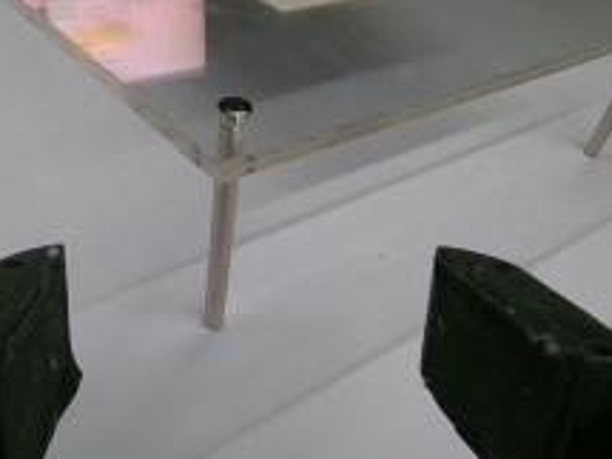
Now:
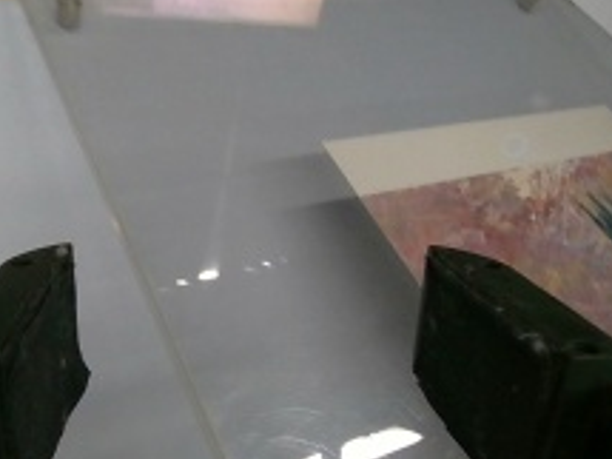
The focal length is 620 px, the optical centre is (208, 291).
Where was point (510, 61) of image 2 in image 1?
out of view
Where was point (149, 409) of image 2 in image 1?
out of view
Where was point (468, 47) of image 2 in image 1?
out of view
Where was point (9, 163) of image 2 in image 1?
out of view
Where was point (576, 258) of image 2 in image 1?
out of view
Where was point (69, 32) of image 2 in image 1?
out of view
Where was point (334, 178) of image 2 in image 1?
out of view
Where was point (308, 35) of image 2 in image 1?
out of view
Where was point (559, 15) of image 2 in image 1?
out of view
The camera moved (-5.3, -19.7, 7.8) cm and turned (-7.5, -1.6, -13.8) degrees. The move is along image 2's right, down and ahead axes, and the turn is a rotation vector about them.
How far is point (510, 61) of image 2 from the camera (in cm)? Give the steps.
Same point in image 1: out of view, so can't triangulate
Depth by eye ≈ 26.9 cm
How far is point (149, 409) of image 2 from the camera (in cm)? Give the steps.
Same point in image 1: out of view, so can't triangulate
Depth by eye ≈ 15.6 cm
